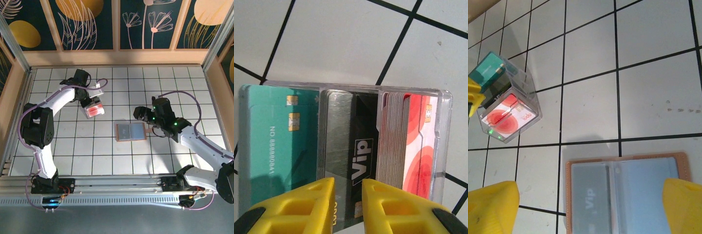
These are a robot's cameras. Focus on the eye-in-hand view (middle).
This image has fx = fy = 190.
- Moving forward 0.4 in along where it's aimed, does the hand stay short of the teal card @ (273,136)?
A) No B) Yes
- B
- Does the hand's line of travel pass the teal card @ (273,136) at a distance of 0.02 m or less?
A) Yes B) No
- B
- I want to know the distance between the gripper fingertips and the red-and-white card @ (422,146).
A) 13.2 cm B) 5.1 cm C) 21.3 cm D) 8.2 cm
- B
